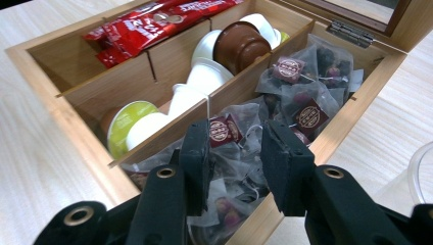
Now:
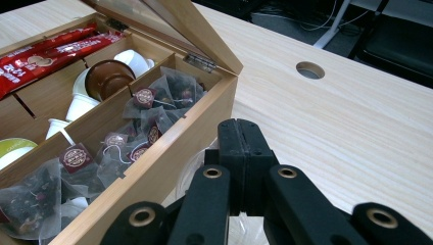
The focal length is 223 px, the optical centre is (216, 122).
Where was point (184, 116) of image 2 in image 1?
[353, 98]
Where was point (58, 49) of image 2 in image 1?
[181, 7]
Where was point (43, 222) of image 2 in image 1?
hidden
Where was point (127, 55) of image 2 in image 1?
[256, 19]
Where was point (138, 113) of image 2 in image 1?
[276, 88]
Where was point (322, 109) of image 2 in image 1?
out of view
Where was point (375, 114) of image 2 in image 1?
out of view
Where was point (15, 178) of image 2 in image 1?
[160, 147]
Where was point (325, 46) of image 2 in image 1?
hidden
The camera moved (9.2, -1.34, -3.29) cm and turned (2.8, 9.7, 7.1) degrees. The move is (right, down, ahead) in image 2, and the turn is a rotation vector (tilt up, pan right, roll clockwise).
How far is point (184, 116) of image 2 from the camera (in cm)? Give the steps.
Match in image 1: (353, 98)
Lens distortion: small
Without the rotation = (353, 98) rotated by (-2.8, -9.7, -7.1) degrees = (302, 97)
Parallax in x = 302 - 184 = 118 px
Pixels from centre = 302 - 216 = 86 px
Depth = (focal length * move right - pixels from centre * move ahead) / parallax = (223 * 9.2 - 86 * (-3.29)) / 118 = (2051.6 - (-282.94)) / 118 = 2334.54 / 118 = 19.8 cm
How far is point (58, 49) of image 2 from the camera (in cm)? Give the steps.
Match in image 1: (181, 7)
Lens distortion: small
Without the rotation = (181, 7) rotated by (-2.8, -9.7, -7.1) degrees = (128, 23)
Parallax in x = 128 - 58 = 70 px
Pixels from centre = 128 - 216 = -88 px
Depth = (focal length * move right - pixels from centre * move ahead) / parallax = (223 * 9.2 - (-88) * (-3.29)) / 70 = (2051.6 - 289.52) / 70 = 1762.08 / 70 = 25.2 cm
